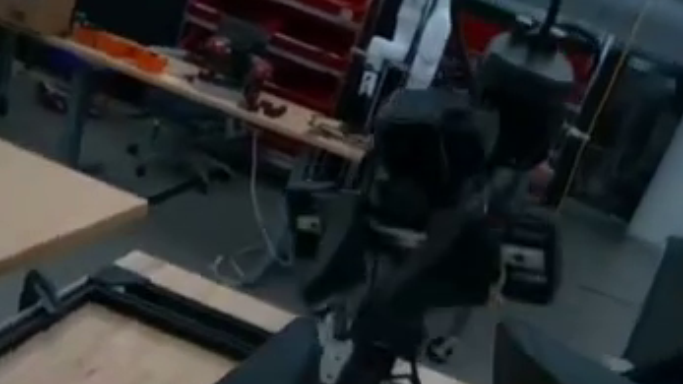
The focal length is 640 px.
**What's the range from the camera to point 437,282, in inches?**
14.0 inches

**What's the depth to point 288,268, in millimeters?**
3284 millimeters

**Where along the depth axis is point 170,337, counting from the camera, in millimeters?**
801 millimeters

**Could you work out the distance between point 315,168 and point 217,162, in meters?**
0.947 meters

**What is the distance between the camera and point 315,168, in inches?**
131.5 inches

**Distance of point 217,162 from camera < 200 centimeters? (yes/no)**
no

